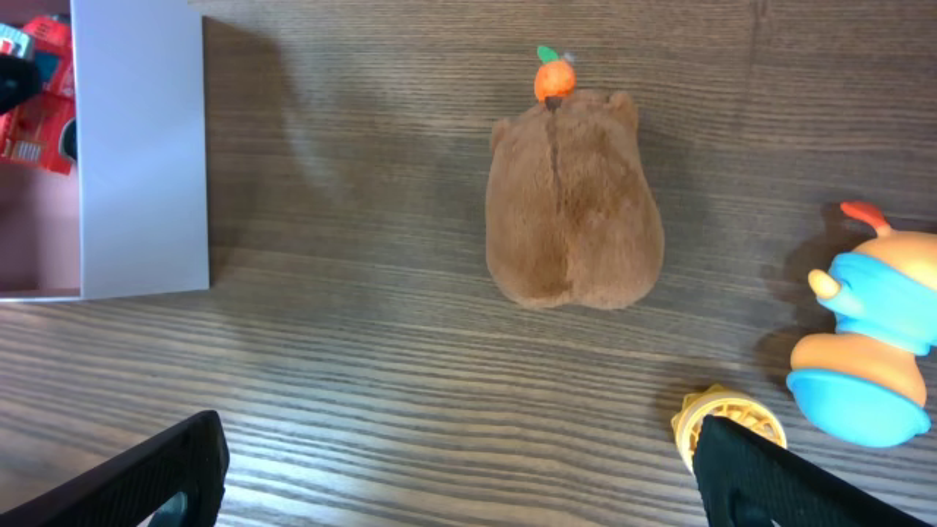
(1) If the photo were rotated 90 degrees clockwise, which would be further left: the plush or the red toy truck?
Solution: the plush
(2) A rope from the camera is just long enough to reach the red toy truck. Would it reach the plush too?
Solution: yes
(3) After the plush and the red toy truck trade places, the red toy truck ends up on which side of where it started in the image, right or left?
Solution: right
(4) To correct an aim that landed on the red toy truck when the plush was the target, which way in the image should it move, left or right?
Solution: right
(5) Dragging both straight at the camera, does the plush reach it before the red toy truck?
Solution: yes
(6) Which of the plush or the red toy truck would a wiper moving downward from the image's top border reach sooner?
Solution: the red toy truck
